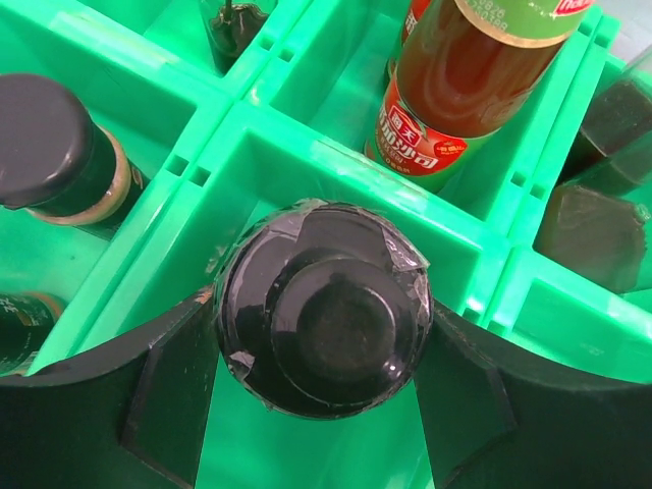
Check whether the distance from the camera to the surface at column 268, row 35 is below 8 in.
Yes
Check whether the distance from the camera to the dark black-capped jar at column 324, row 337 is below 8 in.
Yes
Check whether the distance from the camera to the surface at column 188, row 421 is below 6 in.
Yes
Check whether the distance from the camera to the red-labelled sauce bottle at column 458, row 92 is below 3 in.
No
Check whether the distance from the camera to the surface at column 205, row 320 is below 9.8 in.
Yes
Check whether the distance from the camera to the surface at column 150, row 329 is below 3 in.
No
